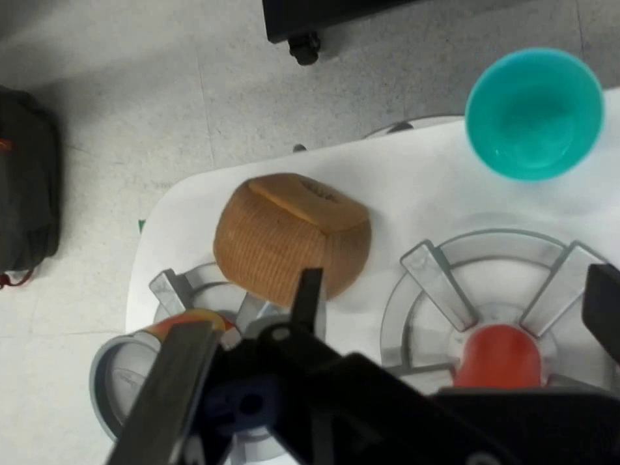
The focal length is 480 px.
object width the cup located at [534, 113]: 4.9 cm
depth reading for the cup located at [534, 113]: 20.3 cm
